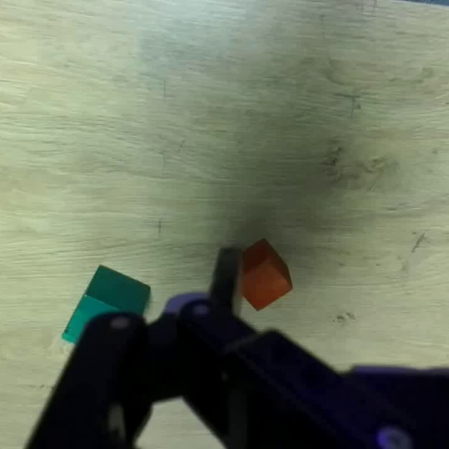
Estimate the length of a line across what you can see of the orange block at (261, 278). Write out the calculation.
Actual size ≈ 5.3 cm
Edge pixels: (243, 250), (276, 299)
Size in the image = sqrt((276 - 243)^2 + (299 - 250)^2) = 59 px
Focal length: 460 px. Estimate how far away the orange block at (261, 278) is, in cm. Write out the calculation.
Depth = focal length * actual size / size in the image = 460 * 5.3 / 59 = 41.3 cm
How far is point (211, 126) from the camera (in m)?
0.371
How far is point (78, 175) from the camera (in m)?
0.377
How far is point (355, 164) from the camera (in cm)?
39.7
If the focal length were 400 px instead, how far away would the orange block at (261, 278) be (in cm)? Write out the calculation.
Depth = focal length * actual size / size in the image = 400 * 5.3 / 59 = 35.9 cm
